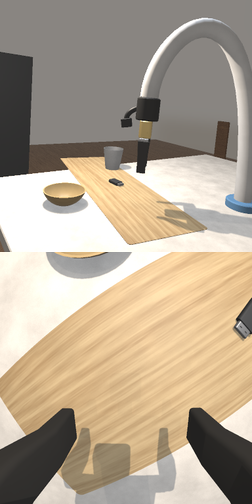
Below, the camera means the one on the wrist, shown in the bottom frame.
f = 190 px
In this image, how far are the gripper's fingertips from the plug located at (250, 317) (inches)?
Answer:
7.1
